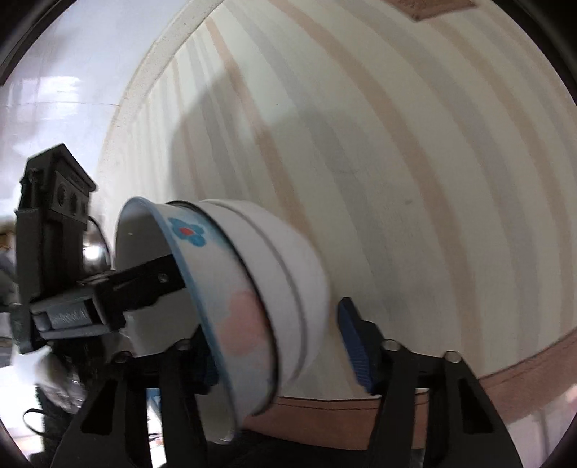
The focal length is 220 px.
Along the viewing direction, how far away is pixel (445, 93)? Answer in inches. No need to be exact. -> Roughly 3 inches
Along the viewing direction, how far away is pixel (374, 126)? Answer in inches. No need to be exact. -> Roughly 4 inches
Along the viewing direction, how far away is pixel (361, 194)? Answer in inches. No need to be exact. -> Roughly 4 inches
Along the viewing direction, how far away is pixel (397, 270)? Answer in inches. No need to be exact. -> Roughly 4 inches
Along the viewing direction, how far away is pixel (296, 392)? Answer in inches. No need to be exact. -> Roughly 6 inches
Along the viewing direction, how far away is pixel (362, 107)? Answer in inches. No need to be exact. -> Roughly 4 inches
